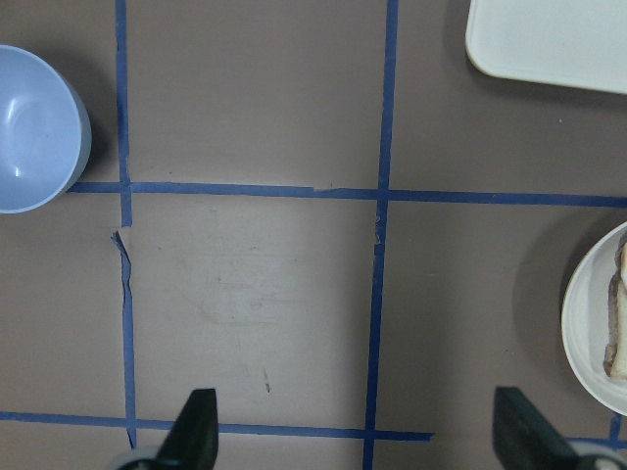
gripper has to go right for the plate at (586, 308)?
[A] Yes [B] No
A
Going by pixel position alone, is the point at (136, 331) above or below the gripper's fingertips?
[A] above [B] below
A
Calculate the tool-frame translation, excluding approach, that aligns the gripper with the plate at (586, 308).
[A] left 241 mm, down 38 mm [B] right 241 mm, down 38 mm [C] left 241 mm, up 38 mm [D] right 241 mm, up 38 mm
B
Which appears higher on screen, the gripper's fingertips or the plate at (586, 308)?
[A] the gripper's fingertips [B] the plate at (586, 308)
B
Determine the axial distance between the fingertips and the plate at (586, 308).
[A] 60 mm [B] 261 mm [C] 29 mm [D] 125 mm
B
